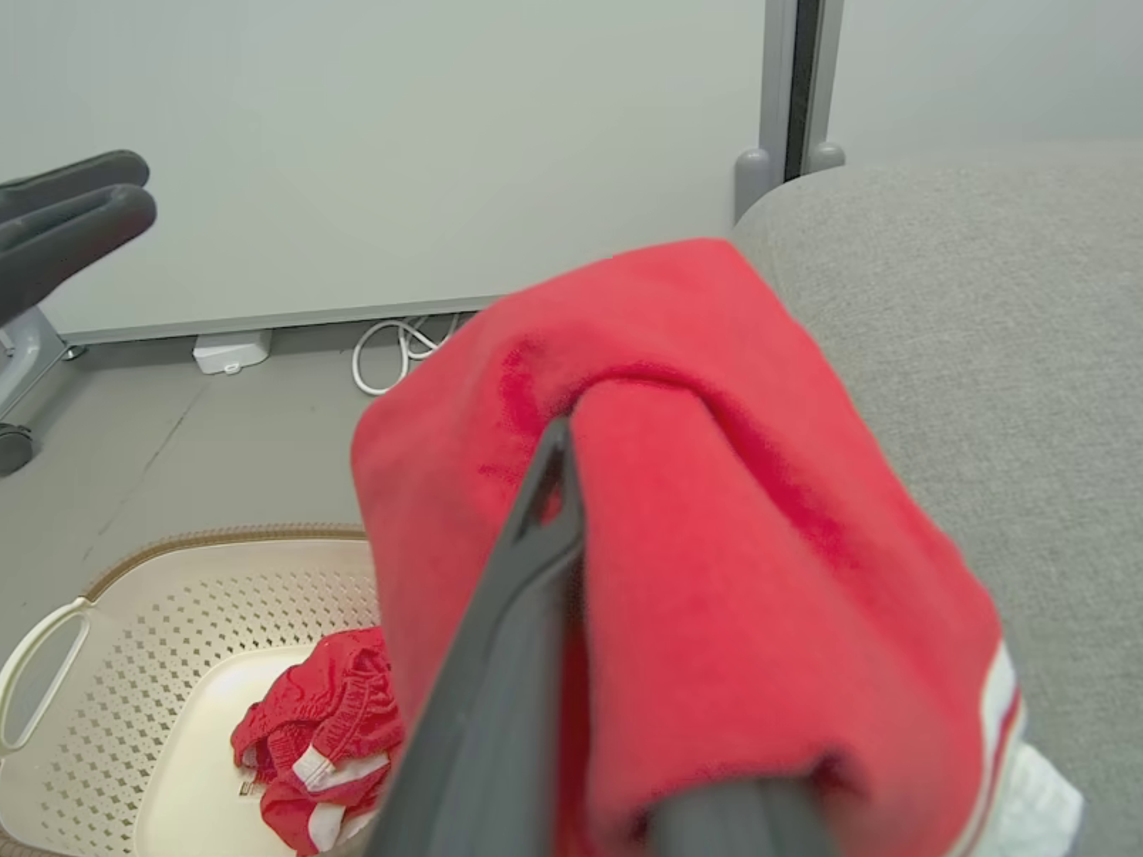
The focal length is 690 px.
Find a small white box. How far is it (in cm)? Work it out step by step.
Pixel: (231, 351)
Endpoints: (195, 356), (267, 350)
Size in pixels = √((267 − 195)² + (356 − 350)²) = 72 px
Actual size ≈ 9.8 cm
Depth = focal length × actual size / size in pixels = 690 × 9.8 / 72 = 93.9 cm
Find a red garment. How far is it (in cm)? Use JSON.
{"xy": [319, 735], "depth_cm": 47.1}
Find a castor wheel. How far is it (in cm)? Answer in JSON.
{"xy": [3, 454], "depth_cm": 84.1}
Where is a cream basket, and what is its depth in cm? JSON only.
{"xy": [110, 799], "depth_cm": 50.6}
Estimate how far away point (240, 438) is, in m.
0.86
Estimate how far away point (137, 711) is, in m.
0.54
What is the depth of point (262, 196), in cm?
80.3
